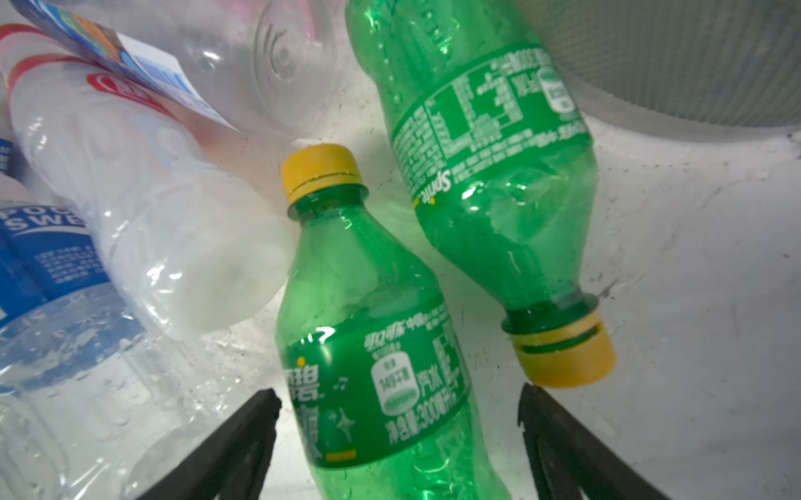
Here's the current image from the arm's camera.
Question: Lateral offset, tool tip to the green bottle at pixel (x=490, y=138) (centimetres)?
Answer: right 2.5 cm

Question: How far does the TCP still need to travel forward to reach the level of the green bottle at pixel (x=490, y=138) (centimetres)?
Answer: 1.9 cm

